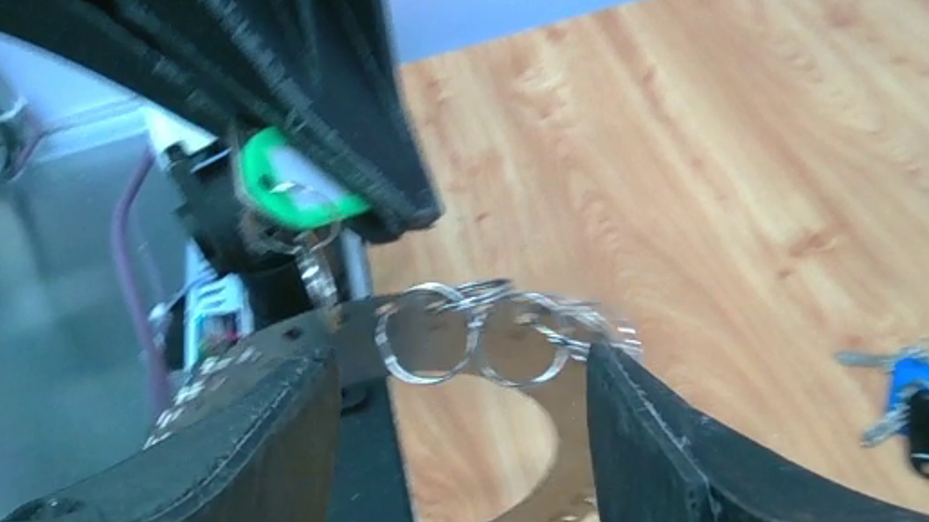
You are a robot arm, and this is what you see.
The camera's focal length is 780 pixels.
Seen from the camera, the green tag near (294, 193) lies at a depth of 15.5 cm.
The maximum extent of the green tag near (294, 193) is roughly 2.4 cm.
